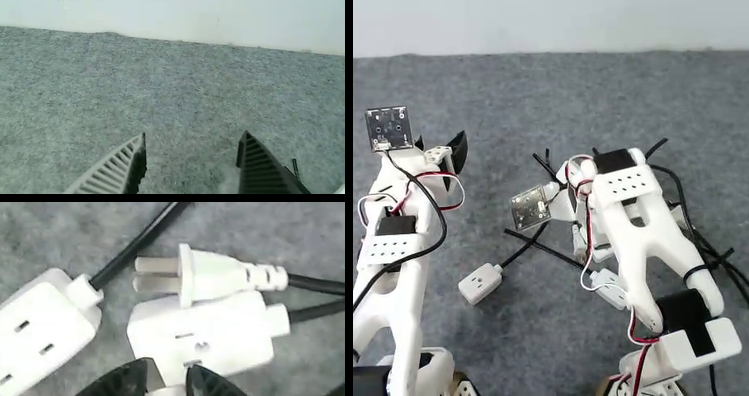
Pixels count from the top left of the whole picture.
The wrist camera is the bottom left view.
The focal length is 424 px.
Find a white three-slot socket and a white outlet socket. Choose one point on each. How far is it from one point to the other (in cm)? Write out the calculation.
White three-slot socket: at (27, 329), depth ≈ 14.9 cm
White outlet socket: at (202, 336), depth ≈ 15.1 cm
Offset in the image plane ≈ 6.1 cm
Depth offset = 15.1 − 14.9 = 0.2 cm
Straight-line distance = √(offset in the image plane² + depth offset²) = √(6.1² + 0.2²) = 6.1 cm
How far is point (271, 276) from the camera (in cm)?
15.1
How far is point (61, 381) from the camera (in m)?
0.182
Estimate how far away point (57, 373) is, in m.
0.180
